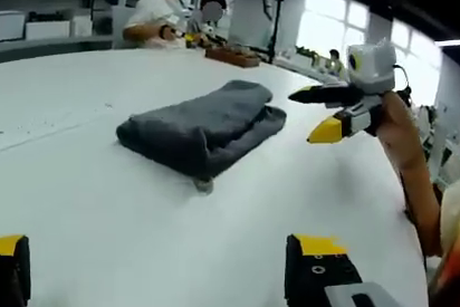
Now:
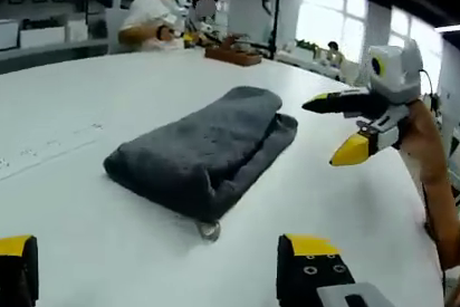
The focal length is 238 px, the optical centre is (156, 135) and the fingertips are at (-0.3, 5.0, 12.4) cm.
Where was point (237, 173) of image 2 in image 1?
[229, 144]
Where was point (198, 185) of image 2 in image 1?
[196, 146]
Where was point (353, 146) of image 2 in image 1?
[328, 127]
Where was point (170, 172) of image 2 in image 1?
[173, 133]
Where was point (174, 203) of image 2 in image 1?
[176, 164]
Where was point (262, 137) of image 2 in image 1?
[253, 120]
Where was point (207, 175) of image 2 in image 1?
[204, 138]
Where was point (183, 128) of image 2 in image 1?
[185, 109]
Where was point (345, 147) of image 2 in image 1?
[321, 127]
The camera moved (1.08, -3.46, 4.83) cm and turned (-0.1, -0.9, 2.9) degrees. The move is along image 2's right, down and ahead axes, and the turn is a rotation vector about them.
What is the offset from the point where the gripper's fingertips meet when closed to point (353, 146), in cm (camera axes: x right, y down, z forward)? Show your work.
In image 1: (328, 127)
Lens distortion: too large to triangulate
Depth by eye ~ 18.2 cm
Right of the camera ~ 20.3 cm
Down from the camera ~ 1.1 cm
Offset = (right, down, depth) - fingertips = (20.3, 1.1, 18.2) - (-0.3, 5.0, 12.4) = (20.6, -3.9, 5.8) cm
Between the fingers? no
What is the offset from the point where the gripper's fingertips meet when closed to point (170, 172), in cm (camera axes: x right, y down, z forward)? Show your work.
In image 1: (173, 133)
Lens distortion: small
Without the rotation = (173, 133) rotated by (0.1, 0.9, -2.9) degrees = (177, 132)
Shift in y = 132 - 172 = -40 px
Pixels from centre = 132 - 135 = -3 px
Depth = (focal length * move down - pixels from centre * move ahead) / shift = (238 * (-3.46) - (-3) * 4.83) / (-40) = (-823.48 - (-14.49)) / (-40) = -808.99 / (-40) = 20.2 cm
Right of the camera = (x - centre x) * depth / focal length = (170 - 156) * 20.2 / 238 = 1.2 cm
Down from the camera = (y - centre y) * depth / focal length = (172 - 135) * 20.2 / 238 = 3.1 cm
Offset = (right, down, depth) - fingertips = (1.2, 3.1, 20.2) - (-0.3, 5.0, 12.4) = (1.5, -1.9, 7.8) cm
Between the fingers? no
